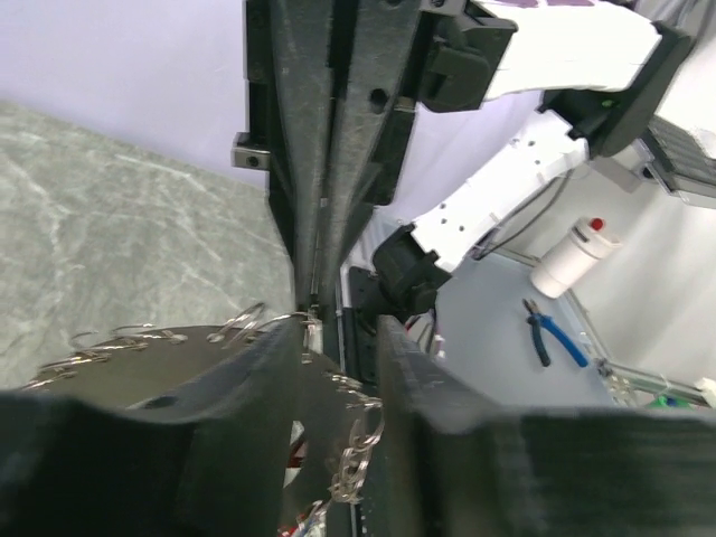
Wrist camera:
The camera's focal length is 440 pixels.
Depth estimate for the white roll located at (576, 253), please. Give it in mm. Approximately 829 mm.
The point at (63, 140) — depth in mm? Approximately 587 mm.
From this vantage point, how far off is the point at (525, 300) in mm? Approximately 824 mm.
At what distance from the camera does the point at (278, 197) appear in mm? Approximately 195 mm.
The point at (328, 329) is how far from the camera in mm? Approximately 568 mm.
Tell me how far into the scene the point at (699, 357) sits, measured from the camera. Give it in mm. Approximately 1261 mm.
